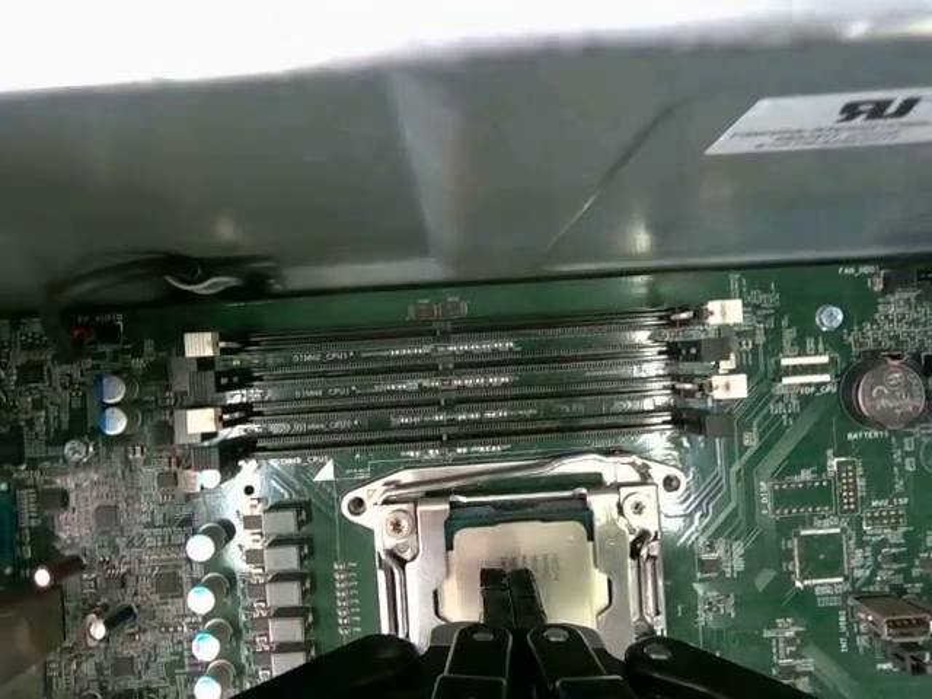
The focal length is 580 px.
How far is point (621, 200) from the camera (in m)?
0.098
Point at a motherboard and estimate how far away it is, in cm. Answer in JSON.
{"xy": [219, 484], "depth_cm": 17.1}
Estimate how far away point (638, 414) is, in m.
0.171
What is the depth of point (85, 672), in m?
0.171
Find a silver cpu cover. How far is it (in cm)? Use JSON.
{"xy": [593, 559], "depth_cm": 16.6}
